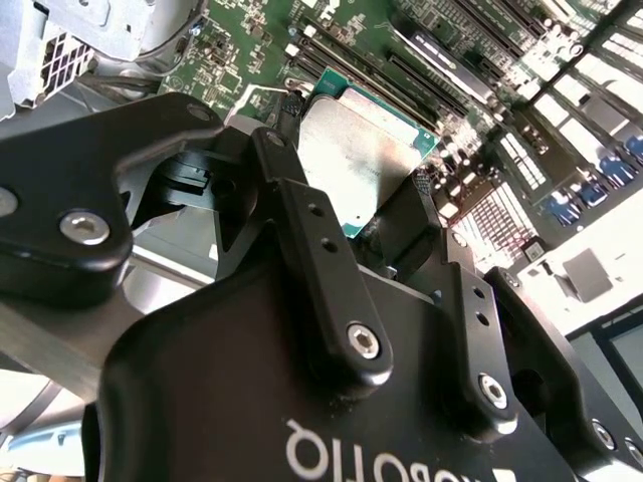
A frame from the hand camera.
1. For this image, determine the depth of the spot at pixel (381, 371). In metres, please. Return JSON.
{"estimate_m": 0.066}
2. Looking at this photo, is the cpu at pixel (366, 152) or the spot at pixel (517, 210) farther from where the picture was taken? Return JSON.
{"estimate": "spot at pixel (517, 210)"}
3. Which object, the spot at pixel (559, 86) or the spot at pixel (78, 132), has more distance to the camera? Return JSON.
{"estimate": "spot at pixel (559, 86)"}
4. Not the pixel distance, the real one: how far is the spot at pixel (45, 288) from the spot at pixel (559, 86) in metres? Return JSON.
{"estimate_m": 0.398}
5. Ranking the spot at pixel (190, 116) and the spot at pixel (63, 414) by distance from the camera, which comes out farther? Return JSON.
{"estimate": "spot at pixel (63, 414)"}
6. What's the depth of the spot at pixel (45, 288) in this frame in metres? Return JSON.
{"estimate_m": 0.061}
